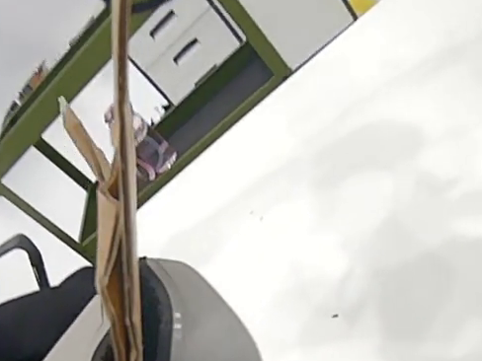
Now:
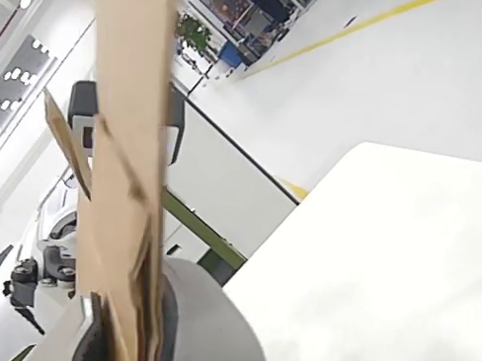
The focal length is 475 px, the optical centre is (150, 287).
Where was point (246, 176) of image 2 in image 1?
out of view
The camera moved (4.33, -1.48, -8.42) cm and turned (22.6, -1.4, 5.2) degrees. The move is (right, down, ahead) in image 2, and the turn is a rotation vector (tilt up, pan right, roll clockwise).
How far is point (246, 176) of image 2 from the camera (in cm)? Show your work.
In image 1: out of view, so can't triangulate
Depth ≈ 149.8 cm
